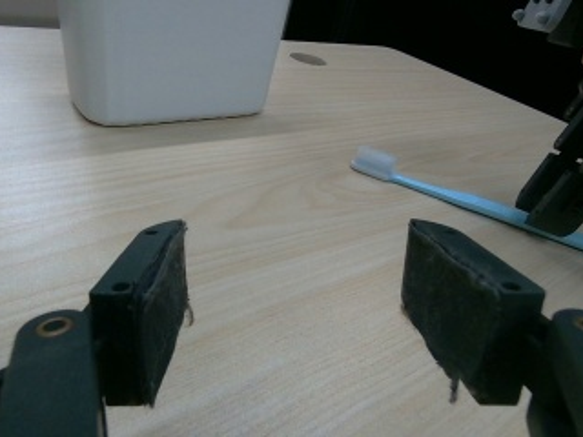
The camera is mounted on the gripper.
Distance of the white bin near x=170, y=55 from the lens?
Options: 4.9 inches | 9.6 inches | 2.5 inches | 1.3 inches
9.6 inches
Distance of the light blue toothbrush near x=461, y=201 from the lens?
Options: 10.8 inches | 16.0 inches
10.8 inches
Distance of pixel x=337, y=195 from the lens?
Options: 6.9 inches | 14.0 inches | 19.9 inches | 9.8 inches
9.8 inches
